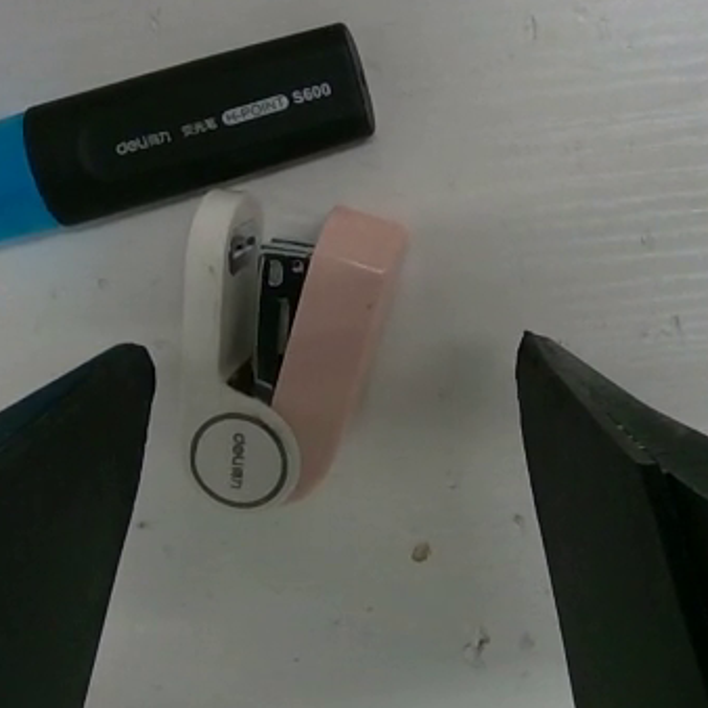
Measured sideways from the fingers, the position of the blue-ended marker at [187, 128] is 1.2 in left.
Looking down the gripper's axis, the fingertips are behind the blue-ended marker at [187, 128] by 1.9 in.
